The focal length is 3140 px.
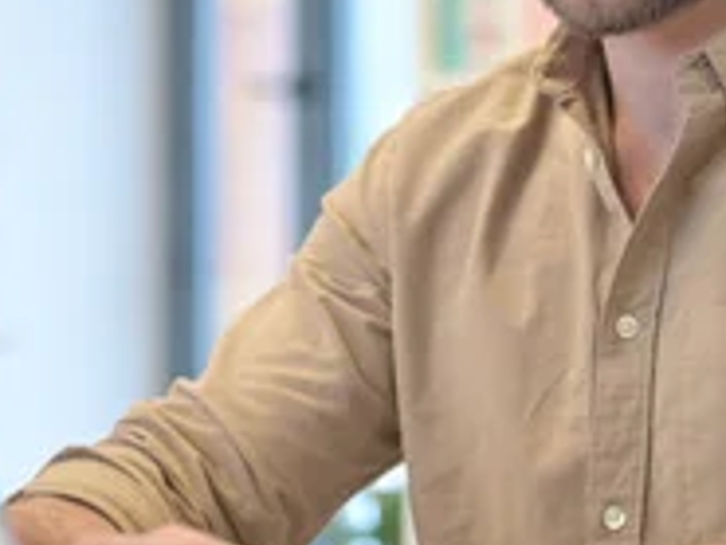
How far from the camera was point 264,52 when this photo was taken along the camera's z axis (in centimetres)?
792

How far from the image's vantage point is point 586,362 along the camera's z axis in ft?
5.61

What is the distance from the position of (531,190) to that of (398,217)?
0.28 ft

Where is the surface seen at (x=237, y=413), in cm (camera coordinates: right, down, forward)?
(-7, 8, 180)

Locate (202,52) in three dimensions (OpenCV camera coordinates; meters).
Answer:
(-0.43, -0.58, 8.28)

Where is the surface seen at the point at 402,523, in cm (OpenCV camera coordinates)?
(5, 33, 413)

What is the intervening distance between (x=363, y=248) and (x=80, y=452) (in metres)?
0.23

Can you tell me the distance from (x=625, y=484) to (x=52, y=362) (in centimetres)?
669

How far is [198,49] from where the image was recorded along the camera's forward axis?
828cm

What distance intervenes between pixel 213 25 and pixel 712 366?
6.70 m

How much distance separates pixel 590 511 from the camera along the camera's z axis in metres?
1.70

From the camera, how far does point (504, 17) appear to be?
4339mm

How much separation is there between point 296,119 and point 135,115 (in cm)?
86

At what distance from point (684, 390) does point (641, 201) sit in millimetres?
142

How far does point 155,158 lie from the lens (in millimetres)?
8396

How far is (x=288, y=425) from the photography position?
1816 mm

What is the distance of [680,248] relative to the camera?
1691 mm

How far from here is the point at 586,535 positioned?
5.59 ft
